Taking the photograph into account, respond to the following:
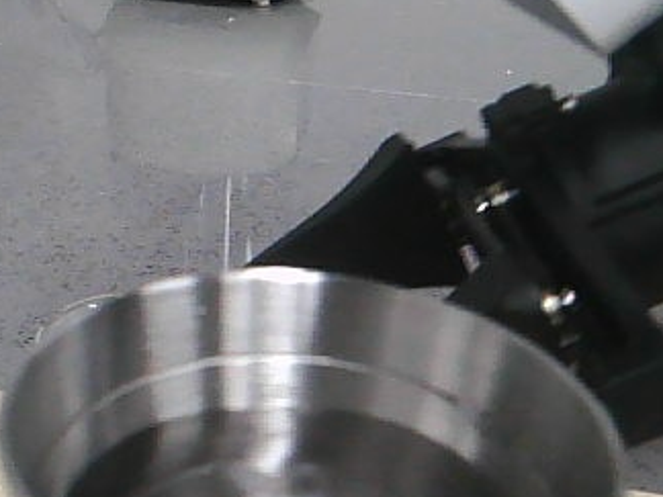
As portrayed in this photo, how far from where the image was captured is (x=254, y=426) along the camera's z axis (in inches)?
5.19

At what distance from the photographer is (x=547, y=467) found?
11.5cm

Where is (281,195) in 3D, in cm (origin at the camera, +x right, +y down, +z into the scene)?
(-2.7, -2.8, 53.9)

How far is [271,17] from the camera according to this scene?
92.3 centimetres

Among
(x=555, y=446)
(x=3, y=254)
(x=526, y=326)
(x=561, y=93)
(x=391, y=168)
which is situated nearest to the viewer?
(x=555, y=446)

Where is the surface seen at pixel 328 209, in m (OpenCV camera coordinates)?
(-0.001, -0.012, 0.314)

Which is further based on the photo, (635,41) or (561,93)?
(561,93)

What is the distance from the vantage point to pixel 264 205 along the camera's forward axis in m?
0.53

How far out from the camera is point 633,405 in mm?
209

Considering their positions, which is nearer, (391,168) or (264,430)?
(264,430)

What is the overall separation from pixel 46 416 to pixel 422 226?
0.22 m

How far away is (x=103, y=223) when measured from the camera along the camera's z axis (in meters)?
0.49

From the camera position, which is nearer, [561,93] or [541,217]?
[541,217]

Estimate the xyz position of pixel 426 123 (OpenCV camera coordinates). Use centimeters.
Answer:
(6.3, -8.3, 67.8)

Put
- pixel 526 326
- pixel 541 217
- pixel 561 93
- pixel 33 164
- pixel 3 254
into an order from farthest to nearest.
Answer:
pixel 561 93, pixel 33 164, pixel 3 254, pixel 541 217, pixel 526 326

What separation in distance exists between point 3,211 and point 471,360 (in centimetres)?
40.4

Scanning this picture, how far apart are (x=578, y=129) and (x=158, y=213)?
0.931ft

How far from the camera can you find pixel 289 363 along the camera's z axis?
0.433 feet

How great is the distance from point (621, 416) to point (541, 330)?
0.97 inches

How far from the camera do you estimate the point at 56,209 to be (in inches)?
19.51

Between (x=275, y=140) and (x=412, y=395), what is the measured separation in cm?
50.0

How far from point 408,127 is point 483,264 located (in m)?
0.44

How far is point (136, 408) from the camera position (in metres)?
0.12
